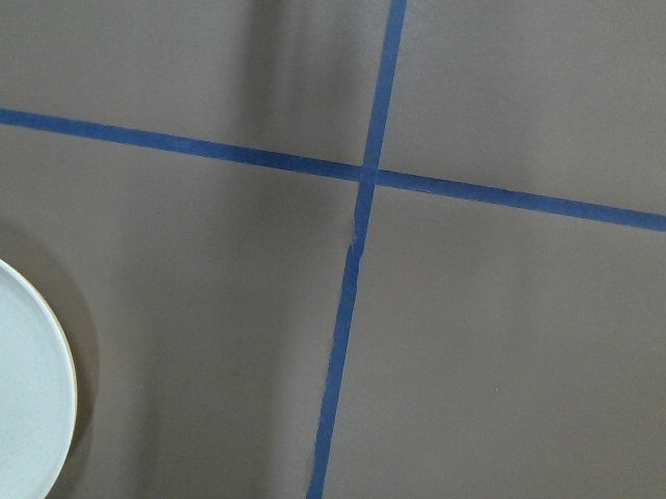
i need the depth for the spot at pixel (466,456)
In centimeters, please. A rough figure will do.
31 centimeters
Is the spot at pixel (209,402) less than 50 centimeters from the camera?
Yes
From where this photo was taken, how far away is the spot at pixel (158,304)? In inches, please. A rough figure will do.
12 inches
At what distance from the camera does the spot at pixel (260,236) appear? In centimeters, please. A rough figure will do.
31 centimeters
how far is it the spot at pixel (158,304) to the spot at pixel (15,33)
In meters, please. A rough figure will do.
0.19 meters
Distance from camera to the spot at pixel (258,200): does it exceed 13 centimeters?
Yes
